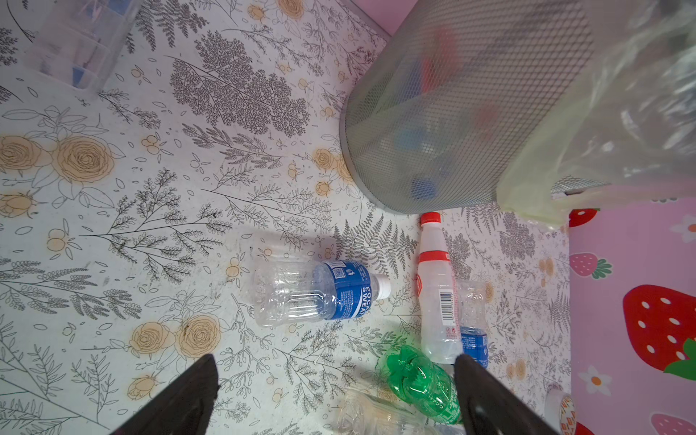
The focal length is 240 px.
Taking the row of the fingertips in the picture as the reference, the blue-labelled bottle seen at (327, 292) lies above it.
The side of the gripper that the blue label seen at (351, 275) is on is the right.
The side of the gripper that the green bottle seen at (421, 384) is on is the right.
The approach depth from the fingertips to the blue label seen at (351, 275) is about 0.157 metres.
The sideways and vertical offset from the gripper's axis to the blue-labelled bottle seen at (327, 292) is 0.009 metres left and 0.079 metres down.
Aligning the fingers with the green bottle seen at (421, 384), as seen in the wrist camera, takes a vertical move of 0.212 metres down.
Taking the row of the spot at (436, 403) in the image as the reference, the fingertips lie above it.
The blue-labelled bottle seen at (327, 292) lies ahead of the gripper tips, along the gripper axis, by 0.135 metres.
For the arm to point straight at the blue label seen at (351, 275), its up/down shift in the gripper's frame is 0.077 metres down.
